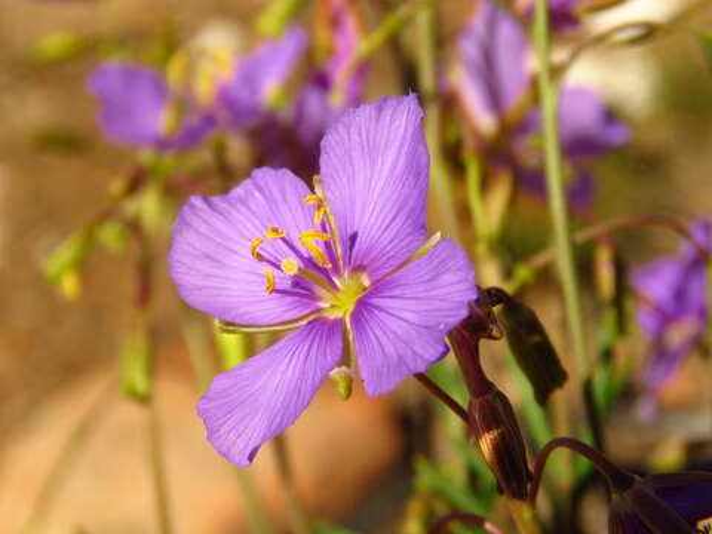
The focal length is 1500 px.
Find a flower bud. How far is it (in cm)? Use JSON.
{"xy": [500, 442], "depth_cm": 11.5}
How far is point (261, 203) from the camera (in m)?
0.132
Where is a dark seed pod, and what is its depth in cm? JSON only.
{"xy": [530, 344], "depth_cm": 12.5}
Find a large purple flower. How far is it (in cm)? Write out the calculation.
Position in the image: (324, 273)
Edges: (208, 436), (422, 113)
Apparent size = √((422 - 208)² + (436 - 113)²) = 387 px
Real size ≈ 3.2 cm
Distance from the camera = focal length · real size / apparent size = 1500 · 3.2 / 387 = 12.4 cm
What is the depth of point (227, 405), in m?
0.120
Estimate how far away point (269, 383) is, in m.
0.120
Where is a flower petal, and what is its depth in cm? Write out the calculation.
Position in the image: (377, 183)
Edges: (377, 278), (380, 100)
Apparent size = √((380 - 377)² + (278 - 100)²) = 178 px
Real size ≈ 1.5 cm
Distance from the camera = focal length · real size / apparent size = 1500 · 1.5 / 178 = 12.6 cm
